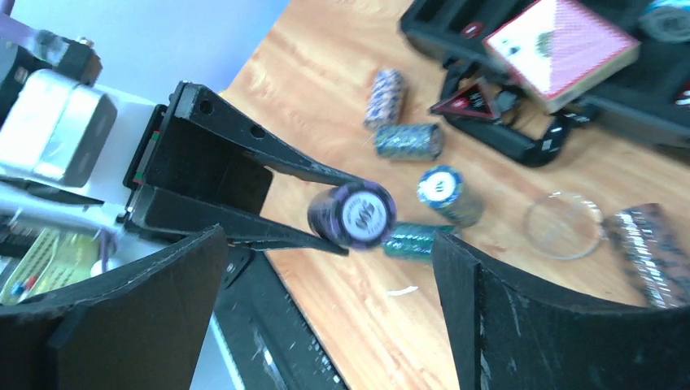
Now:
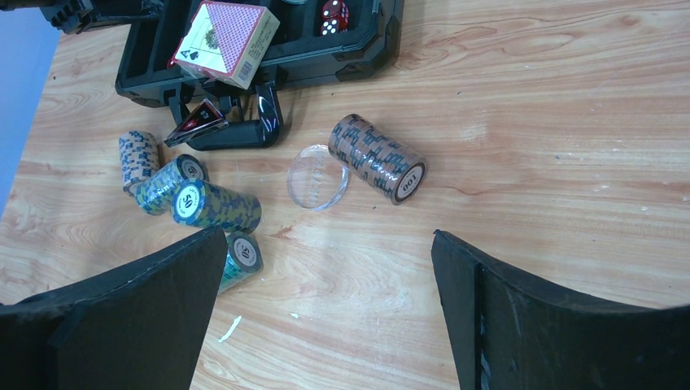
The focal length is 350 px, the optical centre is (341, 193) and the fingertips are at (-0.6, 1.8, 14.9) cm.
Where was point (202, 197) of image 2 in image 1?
[457, 192]
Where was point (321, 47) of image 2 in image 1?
[669, 118]
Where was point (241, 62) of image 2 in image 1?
[567, 90]
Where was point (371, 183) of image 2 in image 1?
[632, 281]
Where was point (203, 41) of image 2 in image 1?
[535, 39]
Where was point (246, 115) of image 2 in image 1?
[518, 121]
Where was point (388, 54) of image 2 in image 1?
out of view
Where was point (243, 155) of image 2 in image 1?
[489, 153]
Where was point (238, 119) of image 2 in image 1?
[508, 122]
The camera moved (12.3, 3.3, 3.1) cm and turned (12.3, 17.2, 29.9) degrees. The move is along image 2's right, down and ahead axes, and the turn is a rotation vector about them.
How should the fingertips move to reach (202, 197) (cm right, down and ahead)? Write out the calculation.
Match in image 1: (457, 192)
Lens distortion: small
Without the rotation = (457, 192) rotated by (-12.3, -17.2, -29.9) degrees = (356, 234)
Disparity in x = 356 - 202 = 154 px
Pixels from centre = 356 - 341 = 15 px
Depth = (focal length * move right - pixels from centre * move ahead) / disparity = (350 * 12.3 - 15 * 3.1) / 154 = (4305 - 46.5) / 154 = 4258.5 / 154 = 27.7 cm
Right of the camera = (x - centre x) * depth / focal length = (202 - 341) * 27.7 / 350 = -11.0 cm
Down from the camera = (y - centre y) * depth / focal length = (197 - 193) * 27.7 / 350 = 0.3 cm
Offset = (right, down, depth) - fingertips = (-11.0, 0.3, 27.7) - (-0.6, 1.8, 14.9) = (-10.4, -1.5, 12.8) cm
If I closed now, would that point be between the fingertips? no
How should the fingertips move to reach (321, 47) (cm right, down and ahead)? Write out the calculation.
Match in image 1: (669, 118)
Lens distortion: small
Without the rotation = (669, 118) rotated by (-12.3, -17.2, -29.9) degrees = (461, 102)
Disparity in x = 461 - 321 = 140 px
Pixels from centre = 461 - 341 = 120 px
Depth = (focal length * move right - pixels from centre * move ahead) / disparity = (350 * 12.3 - 120 * 3.1) / 140 = (4305 - 372) / 140 = 3933 / 140 = 28.1 cm
Right of the camera = (x - centre x) * depth / focal length = (321 - 341) * 28.1 / 350 = -1.6 cm
Down from the camera = (y - centre y) * depth / focal length = (47 - 193) * 28.1 / 350 = -11.7 cm
Offset = (right, down, depth) - fingertips = (-1.6, -11.7, 28.1) - (-0.6, 1.8, 14.9) = (-1.0, -13.5, 13.2) cm
If I closed now, would that point be between the fingertips? no
